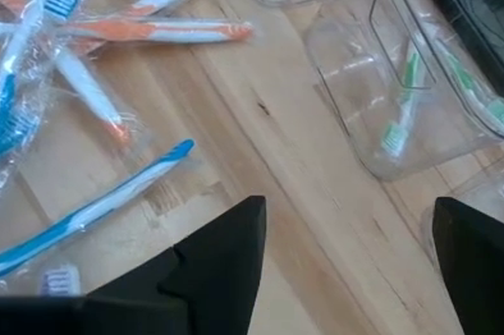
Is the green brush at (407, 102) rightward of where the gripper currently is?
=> Yes
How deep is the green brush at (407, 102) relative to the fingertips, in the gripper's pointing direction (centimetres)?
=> Approximately 17.7 cm.
